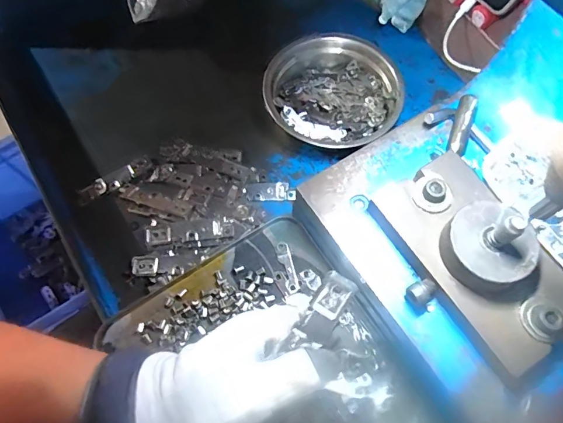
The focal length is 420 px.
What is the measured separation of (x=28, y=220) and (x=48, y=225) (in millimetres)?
39

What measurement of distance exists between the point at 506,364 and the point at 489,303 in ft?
0.134

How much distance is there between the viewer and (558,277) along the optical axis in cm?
29.0

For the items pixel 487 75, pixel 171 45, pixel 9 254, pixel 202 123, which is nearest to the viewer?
pixel 487 75

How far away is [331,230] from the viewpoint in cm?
33.9

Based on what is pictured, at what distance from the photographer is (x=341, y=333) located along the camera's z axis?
251 mm

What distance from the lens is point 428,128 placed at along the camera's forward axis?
36.2 centimetres

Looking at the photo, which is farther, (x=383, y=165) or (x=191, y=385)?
(x=383, y=165)

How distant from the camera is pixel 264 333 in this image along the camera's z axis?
0.253 meters

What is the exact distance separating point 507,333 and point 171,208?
0.321 metres

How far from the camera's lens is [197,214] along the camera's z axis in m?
0.431

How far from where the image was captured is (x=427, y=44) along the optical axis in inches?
21.15

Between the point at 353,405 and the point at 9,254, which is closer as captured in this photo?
the point at 353,405

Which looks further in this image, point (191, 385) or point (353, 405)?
point (353, 405)

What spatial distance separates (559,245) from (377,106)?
229 millimetres

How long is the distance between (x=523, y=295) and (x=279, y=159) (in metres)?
0.280

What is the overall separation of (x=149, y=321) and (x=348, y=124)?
0.281 meters

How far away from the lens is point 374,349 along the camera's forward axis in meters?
0.338

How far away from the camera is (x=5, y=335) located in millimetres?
293

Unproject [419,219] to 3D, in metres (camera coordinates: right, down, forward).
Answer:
(0.102, 0.006, 0.312)

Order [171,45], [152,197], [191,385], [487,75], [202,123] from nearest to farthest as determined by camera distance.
[191,385] < [487,75] < [152,197] < [202,123] < [171,45]

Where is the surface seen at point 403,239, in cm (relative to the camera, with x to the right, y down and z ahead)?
(9.2, 2.1, 31.6)

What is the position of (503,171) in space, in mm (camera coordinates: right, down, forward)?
(174, -31, 330)
